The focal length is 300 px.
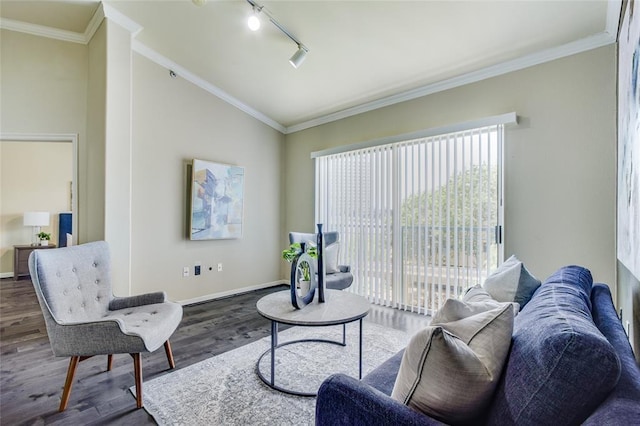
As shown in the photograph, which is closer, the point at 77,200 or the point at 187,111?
the point at 77,200

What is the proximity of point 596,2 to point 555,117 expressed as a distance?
85 cm

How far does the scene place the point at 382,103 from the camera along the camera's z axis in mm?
3891

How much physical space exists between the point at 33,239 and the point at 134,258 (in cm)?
413

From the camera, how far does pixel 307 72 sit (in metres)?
3.49

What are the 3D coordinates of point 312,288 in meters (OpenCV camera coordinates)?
(-0.06, 0.56, 2.25)

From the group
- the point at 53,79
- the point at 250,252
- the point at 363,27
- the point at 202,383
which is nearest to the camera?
the point at 202,383

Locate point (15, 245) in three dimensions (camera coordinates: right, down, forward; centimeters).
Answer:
(-549, 59, 546)

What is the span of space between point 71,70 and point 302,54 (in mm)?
2529

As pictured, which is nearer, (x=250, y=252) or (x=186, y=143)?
(x=186, y=143)

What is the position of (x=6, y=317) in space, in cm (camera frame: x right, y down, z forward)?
(-354, 118, 342)

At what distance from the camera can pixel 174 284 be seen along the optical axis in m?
3.74

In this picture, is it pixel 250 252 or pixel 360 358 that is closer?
pixel 360 358

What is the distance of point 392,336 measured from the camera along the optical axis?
287 cm

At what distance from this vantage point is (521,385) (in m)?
0.73

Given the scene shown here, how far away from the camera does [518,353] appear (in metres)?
0.81

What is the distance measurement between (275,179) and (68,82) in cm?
275

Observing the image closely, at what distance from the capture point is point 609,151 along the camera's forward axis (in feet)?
8.05

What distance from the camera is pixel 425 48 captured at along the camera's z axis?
284 cm

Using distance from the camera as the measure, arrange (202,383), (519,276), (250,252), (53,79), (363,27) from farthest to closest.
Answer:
(250,252), (53,79), (363,27), (202,383), (519,276)

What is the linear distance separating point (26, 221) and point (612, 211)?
8.31m

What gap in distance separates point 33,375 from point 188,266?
70.7 inches

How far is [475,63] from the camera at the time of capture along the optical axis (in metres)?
2.98
